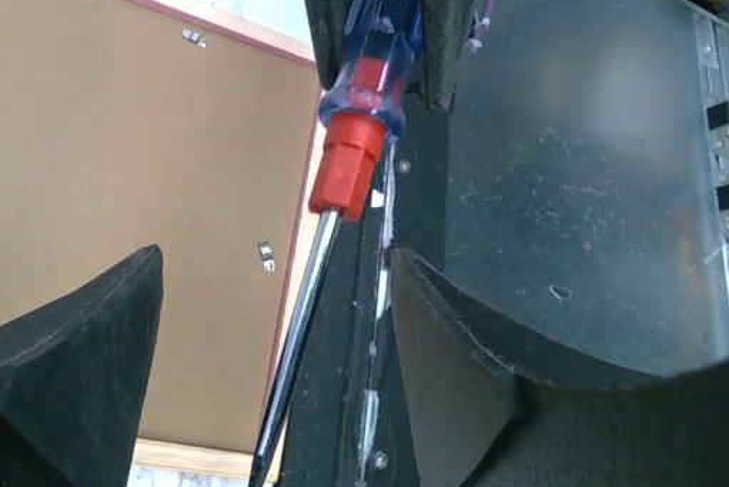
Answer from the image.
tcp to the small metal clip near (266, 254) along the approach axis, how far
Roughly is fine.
0.15 meters
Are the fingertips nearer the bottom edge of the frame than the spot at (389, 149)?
Yes
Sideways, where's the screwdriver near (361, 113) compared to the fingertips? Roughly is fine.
Right by 0.02 meters
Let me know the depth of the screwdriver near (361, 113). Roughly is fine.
0.13 meters
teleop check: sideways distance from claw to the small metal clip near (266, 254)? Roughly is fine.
Left by 0.02 meters
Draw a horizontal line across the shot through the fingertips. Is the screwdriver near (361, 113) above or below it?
Above
